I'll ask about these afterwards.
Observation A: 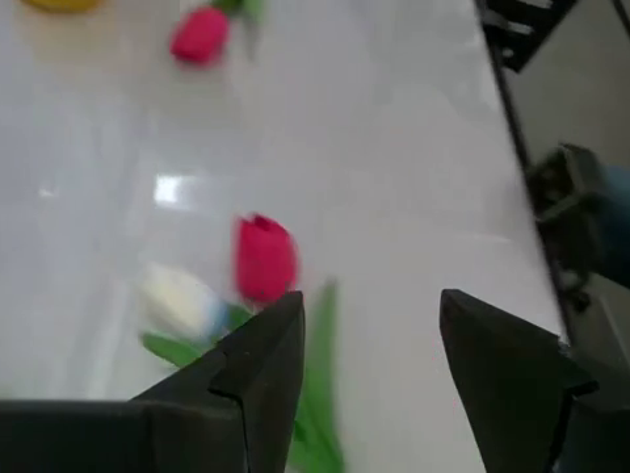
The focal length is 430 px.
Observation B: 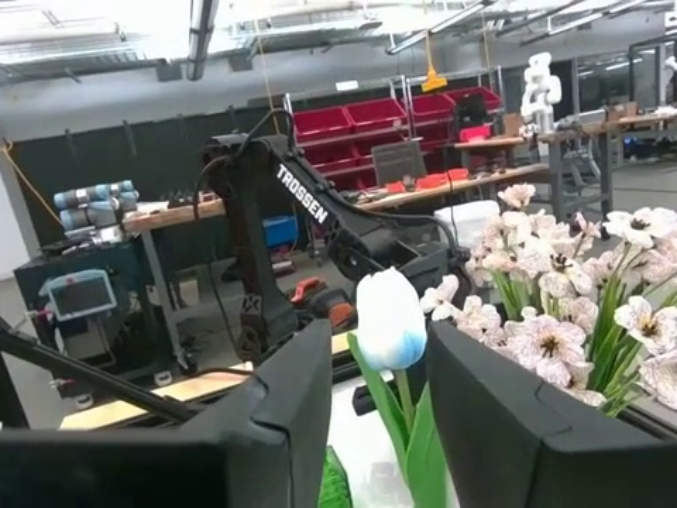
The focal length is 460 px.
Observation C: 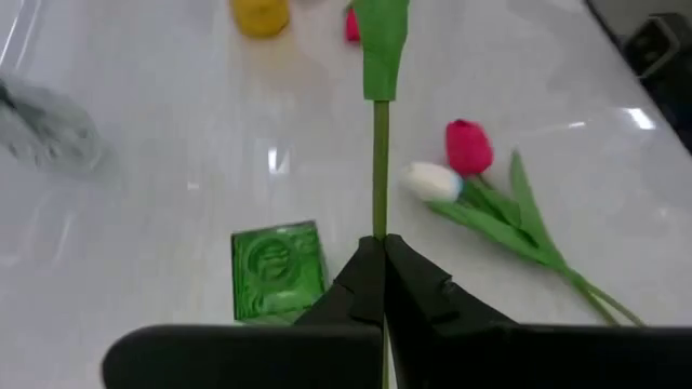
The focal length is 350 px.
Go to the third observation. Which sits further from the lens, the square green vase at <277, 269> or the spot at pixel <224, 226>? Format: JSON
{"answer": "spot at pixel <224, 226>"}
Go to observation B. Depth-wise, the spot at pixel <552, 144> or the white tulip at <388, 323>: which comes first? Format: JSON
{"answer": "white tulip at <388, 323>"}
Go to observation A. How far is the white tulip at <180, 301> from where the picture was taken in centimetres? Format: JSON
{"answer_cm": 20.1}
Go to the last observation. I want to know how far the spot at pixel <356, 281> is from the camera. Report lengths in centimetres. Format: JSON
{"answer_cm": 7.5}
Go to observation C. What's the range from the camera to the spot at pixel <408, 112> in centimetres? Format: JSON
{"answer_cm": 33.5}
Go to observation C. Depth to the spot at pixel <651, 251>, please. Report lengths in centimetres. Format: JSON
{"answer_cm": 27.3}
